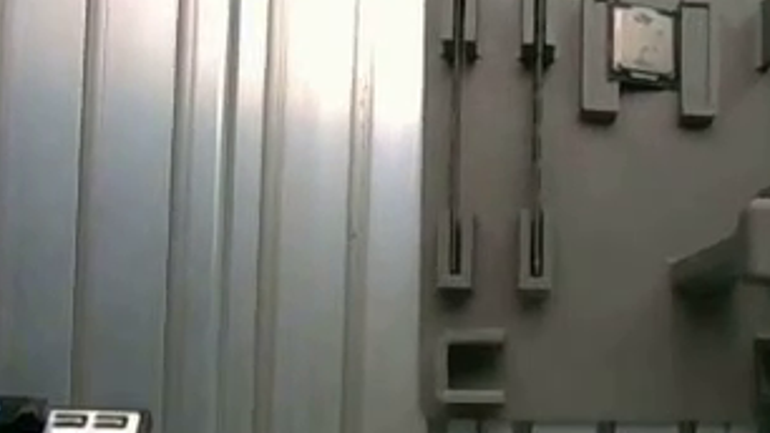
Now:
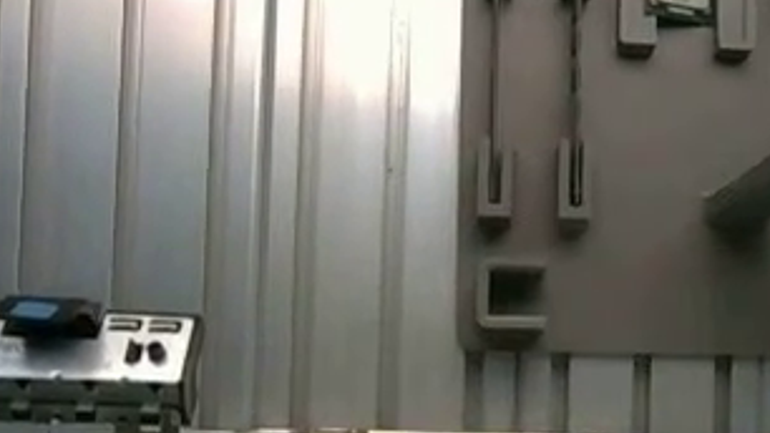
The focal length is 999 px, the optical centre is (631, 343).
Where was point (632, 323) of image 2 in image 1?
[595, 392]
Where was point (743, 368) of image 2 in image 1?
out of view
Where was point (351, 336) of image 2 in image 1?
[312, 404]
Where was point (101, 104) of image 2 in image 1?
[61, 176]
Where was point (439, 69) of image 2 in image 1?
[401, 135]
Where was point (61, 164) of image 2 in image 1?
[20, 235]
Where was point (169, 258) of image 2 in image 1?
[129, 327]
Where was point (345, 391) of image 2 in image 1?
out of view
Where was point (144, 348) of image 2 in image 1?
out of view
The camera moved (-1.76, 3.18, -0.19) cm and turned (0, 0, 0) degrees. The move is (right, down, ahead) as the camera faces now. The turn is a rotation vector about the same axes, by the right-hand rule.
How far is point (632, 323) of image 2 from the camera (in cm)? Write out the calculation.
Same point in image 1: (595, 392)
Lens distortion: small
With the camera's turn undone = (595, 392) rotated by (0, 0, 0) degrees = (595, 392)
Disparity in y = 392 - 323 = 69 px
Pixels from centre = 392 - 343 = 49 px
Depth = (focal length × move down - pixels from centre × move ahead) / disparity = (999 × 3.18 - 49 × (-0.19)) / 69 = (3176.82 - (-9.31)) / 69 = 3186.13 / 69 = 46.2 cm
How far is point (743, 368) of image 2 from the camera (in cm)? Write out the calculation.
Same point in image 1: out of view, so can't triangulate
Depth ≈ 48.5 cm
